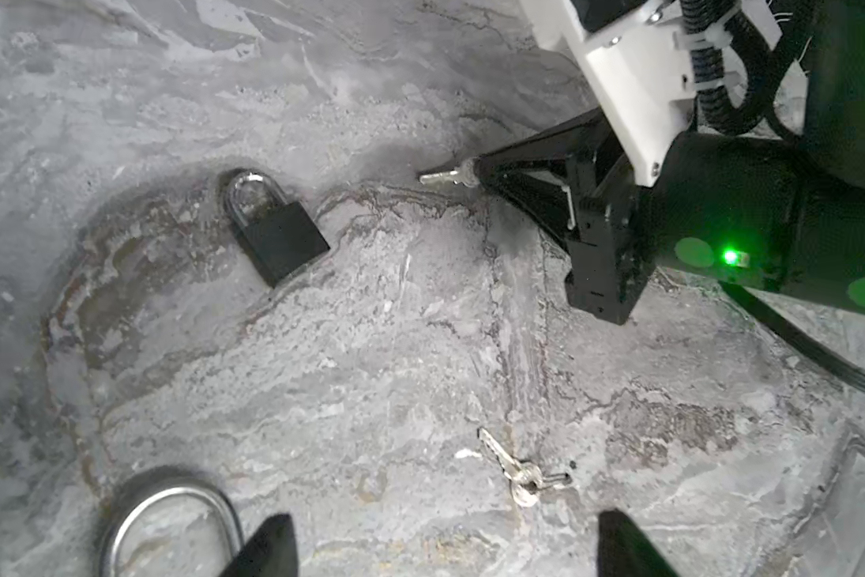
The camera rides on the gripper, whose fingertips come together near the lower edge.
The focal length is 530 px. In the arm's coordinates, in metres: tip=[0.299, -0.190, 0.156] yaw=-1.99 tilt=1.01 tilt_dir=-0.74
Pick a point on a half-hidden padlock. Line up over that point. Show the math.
Half-hidden padlock: at (283, 240)
Going straight down, the gripper lands at: (279, 537)
Gap right in the image ≈ -0.016 m
Gap up in the image ≈ 0.113 m
Image right, in the arm's axes = (cos(yaw), sin(yaw)) = (cos(-1.99), sin(-1.99)) = (-0.407, -0.913)
Image up, in the arm's axes = (-sin(yaw), cos(yaw)) = (0.913, -0.407)
Move = gap right · image right + gap up · image up = -0.016 · (-0.407, -0.913) + 0.113 · (0.913, -0.407) = (0.110, -0.031) m
Target = tip + move = (0.299, -0.190) + (0.110, -0.031) = (0.409, -0.221) m
Length of the move = √(0.110² + (-0.031)²) = 0.114 m
Lined up before moving (within 0.02 m)? 0.114 ≥ 0.02, so no
